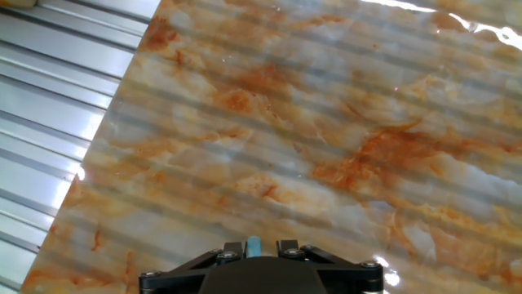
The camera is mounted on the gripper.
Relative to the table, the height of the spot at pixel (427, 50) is 0.0 cm.
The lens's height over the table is 38.5 cm.
